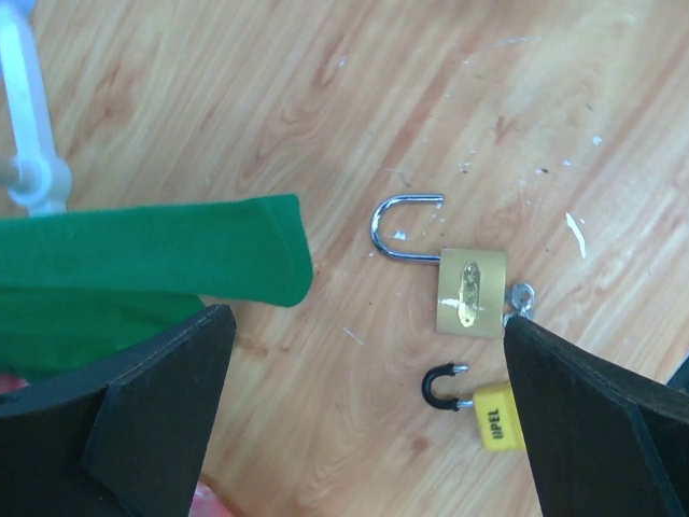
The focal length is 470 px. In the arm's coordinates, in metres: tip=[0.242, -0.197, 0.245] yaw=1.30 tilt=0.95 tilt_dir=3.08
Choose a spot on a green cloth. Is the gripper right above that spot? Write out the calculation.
Green cloth: at (120, 259)
Where the gripper would land: (448, 303)
Gap right in the picture ≈ -0.094 m
Gap up in the picture ≈ 0.020 m
Picture right, in the arm's axes = (cos(yaw), sin(yaw)) = (cos(1.30), sin(1.30)) = (0.267, 0.964)
Picture up, in the arm's axes = (-sin(yaw), cos(yaw)) = (-0.964, 0.267)
Move = gap right × picture right + gap up × picture up = -0.094 × (0.267, 0.964) + 0.020 × (-0.964, 0.267) = (-0.044, -0.085) m
Target = tip + move = (0.242, -0.197) + (-0.044, -0.085) = (0.198, -0.282) m
Distance to move = √((-0.044)² + (-0.085)²) = 0.096 m
Lined up (within 0.02 m)? 0.096 ≥ 0.02, so no
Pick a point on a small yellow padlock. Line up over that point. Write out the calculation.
Small yellow padlock: at (496, 415)
Where the gripper would land: (448, 303)
Gap right in the picture ≈ 0.037 m
Gap up in the picture ≈ -0.080 m
Picture right, in the arm's axes = (cos(yaw), sin(yaw)) = (cos(1.30), sin(1.30)) = (0.267, 0.964)
Picture up, in the arm's axes = (-sin(yaw), cos(yaw)) = (-0.964, 0.267)
Move = gap right × picture right + gap up × picture up = 0.037 × (0.267, 0.964) + (-0.080) × (-0.964, 0.267) = (0.087, 0.014) m
Target = tip + move = (0.242, -0.197) + (0.087, 0.014) = (0.329, -0.183) m
Distance to move = √(0.087² + 0.014²) = 0.088 m
Lined up already (within 0.02 m)? 0.088 ≥ 0.02, so no
